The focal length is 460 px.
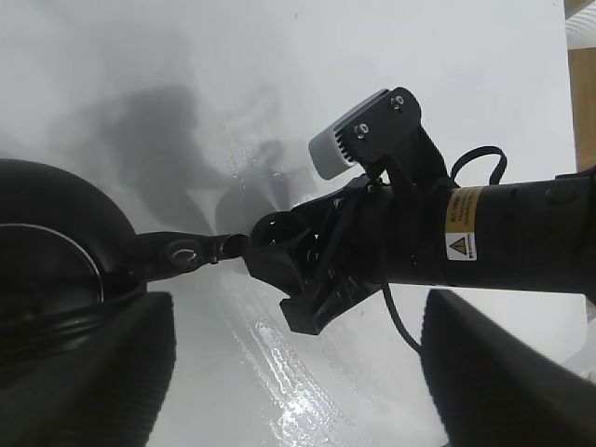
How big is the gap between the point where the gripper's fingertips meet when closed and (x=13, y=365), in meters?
0.120

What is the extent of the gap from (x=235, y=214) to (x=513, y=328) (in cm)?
40.7

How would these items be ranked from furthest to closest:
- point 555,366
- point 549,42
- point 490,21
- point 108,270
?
point 549,42
point 490,21
point 108,270
point 555,366

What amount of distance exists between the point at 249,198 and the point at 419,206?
0.548ft

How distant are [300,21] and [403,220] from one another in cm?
23.6

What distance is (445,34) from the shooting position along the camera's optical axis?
1.669ft

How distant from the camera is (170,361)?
0.118 meters

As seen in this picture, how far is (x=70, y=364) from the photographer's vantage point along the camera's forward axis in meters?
0.081

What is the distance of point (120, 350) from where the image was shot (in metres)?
0.088

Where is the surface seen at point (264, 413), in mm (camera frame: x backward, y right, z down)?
(-375, -26, 171)

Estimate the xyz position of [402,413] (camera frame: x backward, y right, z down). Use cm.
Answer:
(-46.3, 10.6, 21.0)

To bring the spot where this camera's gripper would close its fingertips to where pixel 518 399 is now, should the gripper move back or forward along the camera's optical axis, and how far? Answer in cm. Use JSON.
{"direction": "back", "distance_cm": 4.5}

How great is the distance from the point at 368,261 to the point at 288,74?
205 mm

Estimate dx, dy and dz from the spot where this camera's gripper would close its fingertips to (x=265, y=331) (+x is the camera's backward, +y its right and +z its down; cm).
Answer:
(-25.6, -2.5, 7.4)

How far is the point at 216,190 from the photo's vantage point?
354 millimetres

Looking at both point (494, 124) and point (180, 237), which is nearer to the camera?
point (180, 237)

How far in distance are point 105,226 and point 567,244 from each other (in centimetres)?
21.4

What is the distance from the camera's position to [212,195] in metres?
0.353

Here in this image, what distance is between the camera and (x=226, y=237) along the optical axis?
282 millimetres

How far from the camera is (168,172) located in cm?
33.4

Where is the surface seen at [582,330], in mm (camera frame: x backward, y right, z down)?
(-668, 412, 183)

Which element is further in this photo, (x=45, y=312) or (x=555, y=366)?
(x=45, y=312)

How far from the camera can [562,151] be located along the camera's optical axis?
64.3 cm

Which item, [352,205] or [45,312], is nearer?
[45,312]

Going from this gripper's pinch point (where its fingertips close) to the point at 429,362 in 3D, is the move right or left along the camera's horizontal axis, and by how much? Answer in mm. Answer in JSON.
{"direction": "right", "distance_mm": 33}

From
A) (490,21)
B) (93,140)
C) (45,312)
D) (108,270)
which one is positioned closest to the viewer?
(45,312)

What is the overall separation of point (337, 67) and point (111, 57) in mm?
198
